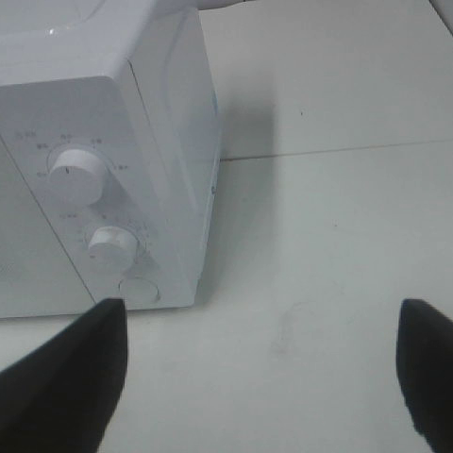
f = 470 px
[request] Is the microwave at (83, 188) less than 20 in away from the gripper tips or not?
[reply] Yes
